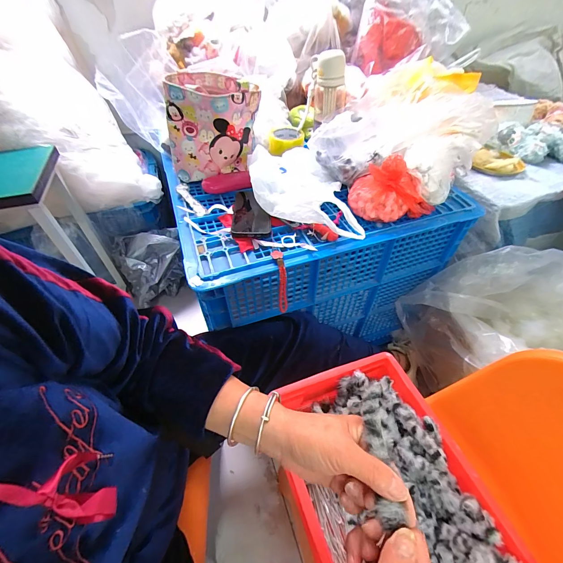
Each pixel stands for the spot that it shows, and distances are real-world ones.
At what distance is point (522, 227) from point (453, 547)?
663 mm

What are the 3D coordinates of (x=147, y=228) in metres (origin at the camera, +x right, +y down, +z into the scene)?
(-0.472, -0.185, 1.009)

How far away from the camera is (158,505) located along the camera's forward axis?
36.0cm

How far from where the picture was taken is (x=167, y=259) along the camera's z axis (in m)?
1.009

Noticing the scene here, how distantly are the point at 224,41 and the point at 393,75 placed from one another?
1.742 ft

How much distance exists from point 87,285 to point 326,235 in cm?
40.2

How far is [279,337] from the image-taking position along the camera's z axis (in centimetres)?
60.3

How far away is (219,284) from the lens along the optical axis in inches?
19.87

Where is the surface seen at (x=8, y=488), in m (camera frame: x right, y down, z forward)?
(-0.159, 0.121, 0.167)

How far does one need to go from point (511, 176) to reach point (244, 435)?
0.832 m

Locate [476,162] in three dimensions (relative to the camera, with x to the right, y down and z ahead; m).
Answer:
(0.487, -0.296, 0.717)

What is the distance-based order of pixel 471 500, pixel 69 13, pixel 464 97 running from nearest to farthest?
pixel 471 500 → pixel 464 97 → pixel 69 13

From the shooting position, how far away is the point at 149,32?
2.020 feet

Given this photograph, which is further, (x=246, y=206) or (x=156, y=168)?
(x=156, y=168)

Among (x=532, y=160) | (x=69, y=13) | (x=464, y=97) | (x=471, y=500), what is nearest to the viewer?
(x=471, y=500)

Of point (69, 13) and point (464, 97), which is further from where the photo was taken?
point (69, 13)

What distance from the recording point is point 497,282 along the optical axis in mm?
657

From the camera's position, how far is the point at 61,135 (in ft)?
2.491

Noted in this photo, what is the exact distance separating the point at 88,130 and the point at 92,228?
0.288 metres

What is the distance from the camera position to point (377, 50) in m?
0.915

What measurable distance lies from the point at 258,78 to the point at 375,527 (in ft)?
3.189

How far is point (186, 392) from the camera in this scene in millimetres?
333

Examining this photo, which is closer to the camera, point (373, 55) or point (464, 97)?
point (464, 97)
